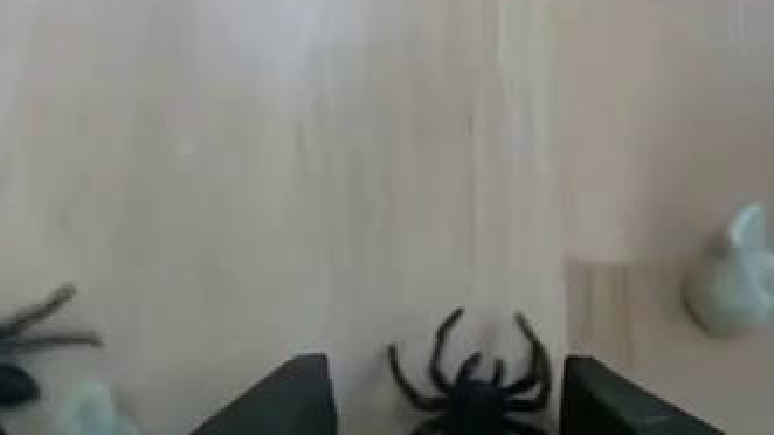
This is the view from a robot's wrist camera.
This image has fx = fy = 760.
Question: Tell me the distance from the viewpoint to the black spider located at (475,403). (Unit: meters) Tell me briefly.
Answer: Somewhere near 0.110 m.

